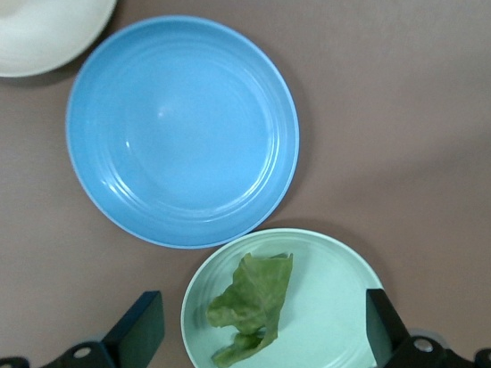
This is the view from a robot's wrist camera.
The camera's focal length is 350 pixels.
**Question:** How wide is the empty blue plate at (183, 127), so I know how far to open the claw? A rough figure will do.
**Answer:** 20 cm.

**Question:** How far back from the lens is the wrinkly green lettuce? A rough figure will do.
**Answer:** 32 cm.

